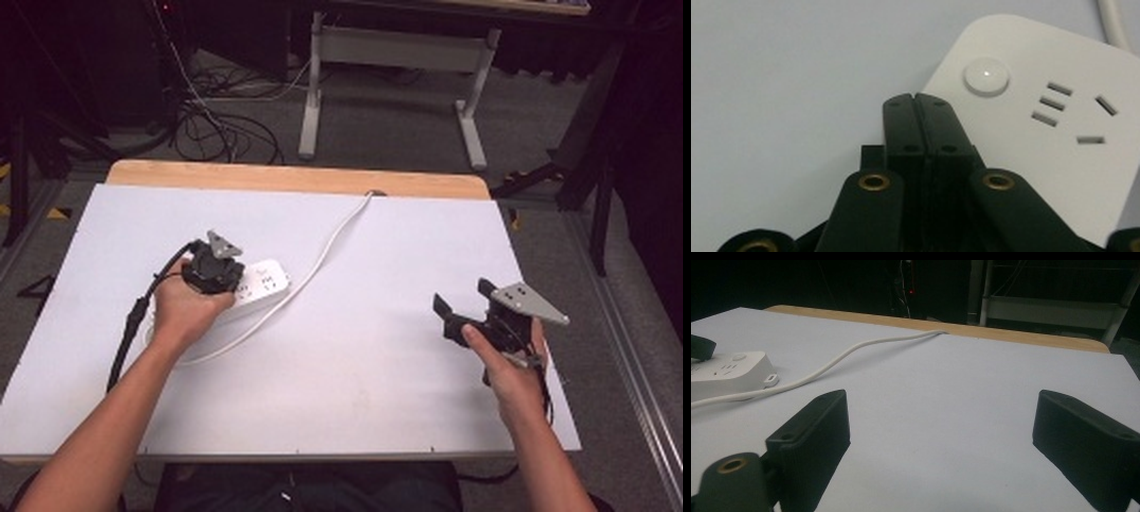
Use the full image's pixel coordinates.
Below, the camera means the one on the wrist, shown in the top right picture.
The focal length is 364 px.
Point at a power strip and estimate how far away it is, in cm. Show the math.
Pixel: (1068, 122)
Opposite edges: (959, 39), (1137, 166)
Size in the image = √((1137 − 959)² + (166 − 39)²) = 219 px
Physical size ≈ 7.0 cm
Depth = focal length × physical size / size in the image = 364 × 7.0 / 219 = 11.6 cm
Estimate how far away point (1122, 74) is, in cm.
11.9
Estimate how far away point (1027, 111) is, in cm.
11.6
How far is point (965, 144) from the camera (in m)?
0.085
